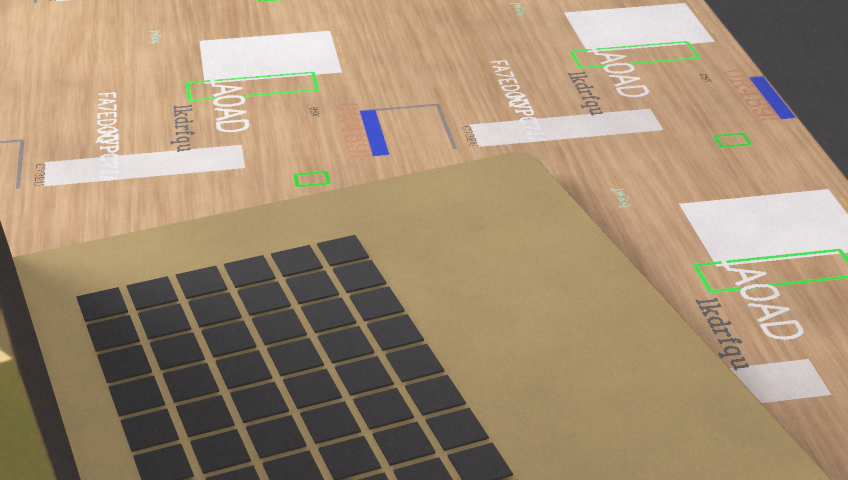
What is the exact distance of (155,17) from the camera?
0.79 metres

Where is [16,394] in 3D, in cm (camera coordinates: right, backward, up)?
(-5.5, -19.8, -2.1)

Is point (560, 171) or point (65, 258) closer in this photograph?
point (65, 258)

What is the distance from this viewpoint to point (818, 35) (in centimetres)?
231.9

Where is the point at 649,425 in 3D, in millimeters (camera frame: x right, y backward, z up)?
(75, -494, -62)

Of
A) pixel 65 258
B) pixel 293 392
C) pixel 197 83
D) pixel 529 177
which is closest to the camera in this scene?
pixel 293 392

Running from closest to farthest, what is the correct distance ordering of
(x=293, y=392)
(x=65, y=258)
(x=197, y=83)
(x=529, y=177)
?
(x=293, y=392)
(x=65, y=258)
(x=529, y=177)
(x=197, y=83)

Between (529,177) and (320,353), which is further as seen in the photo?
(529,177)

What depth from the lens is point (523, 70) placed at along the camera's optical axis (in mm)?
734

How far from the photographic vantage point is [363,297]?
55.3cm

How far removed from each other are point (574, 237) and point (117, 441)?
0.20 metres

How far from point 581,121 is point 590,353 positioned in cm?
19.1

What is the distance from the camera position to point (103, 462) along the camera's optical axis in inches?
18.87

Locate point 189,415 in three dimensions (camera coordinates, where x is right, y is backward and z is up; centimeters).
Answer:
(-7.9, -49.7, -5.9)

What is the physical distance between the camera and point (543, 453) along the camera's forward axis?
19.01 inches

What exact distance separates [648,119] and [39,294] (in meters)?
0.29

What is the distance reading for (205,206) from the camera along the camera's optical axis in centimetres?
63.0

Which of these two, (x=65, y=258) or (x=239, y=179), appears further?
(x=239, y=179)

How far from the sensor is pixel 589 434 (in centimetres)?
49.1

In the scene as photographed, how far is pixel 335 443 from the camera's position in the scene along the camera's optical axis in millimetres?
485

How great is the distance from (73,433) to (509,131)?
27.3 centimetres

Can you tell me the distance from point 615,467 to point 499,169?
0.618ft

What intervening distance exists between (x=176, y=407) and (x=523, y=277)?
0.474 feet
